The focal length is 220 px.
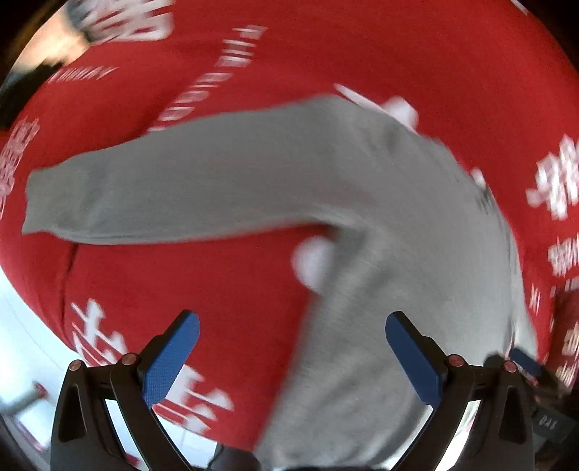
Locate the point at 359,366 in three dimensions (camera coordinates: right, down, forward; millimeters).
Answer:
(61, 107, 173)

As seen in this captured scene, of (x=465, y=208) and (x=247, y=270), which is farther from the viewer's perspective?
(x=465, y=208)

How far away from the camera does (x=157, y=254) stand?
16.8 cm

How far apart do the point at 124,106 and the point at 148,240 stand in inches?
8.38

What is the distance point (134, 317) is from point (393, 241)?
249mm

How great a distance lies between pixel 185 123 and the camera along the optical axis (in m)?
0.20

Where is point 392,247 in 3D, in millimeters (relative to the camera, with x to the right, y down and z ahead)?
(98, 1, 200)

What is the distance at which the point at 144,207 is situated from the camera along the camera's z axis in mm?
174

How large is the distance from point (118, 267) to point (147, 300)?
0.145ft

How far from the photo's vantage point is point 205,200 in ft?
0.57

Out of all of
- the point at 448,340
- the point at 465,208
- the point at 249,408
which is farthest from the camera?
the point at 465,208

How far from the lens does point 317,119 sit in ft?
0.67

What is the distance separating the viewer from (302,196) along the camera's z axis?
7.31 inches

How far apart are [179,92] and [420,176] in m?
0.34

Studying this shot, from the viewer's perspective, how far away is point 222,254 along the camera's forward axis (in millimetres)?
176

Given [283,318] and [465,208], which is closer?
[283,318]

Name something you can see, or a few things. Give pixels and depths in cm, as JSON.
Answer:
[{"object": "red cloth", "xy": [181, 275], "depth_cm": 16.7}, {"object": "sweater", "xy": [362, 203], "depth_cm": 19.9}]

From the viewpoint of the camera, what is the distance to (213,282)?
0.17m
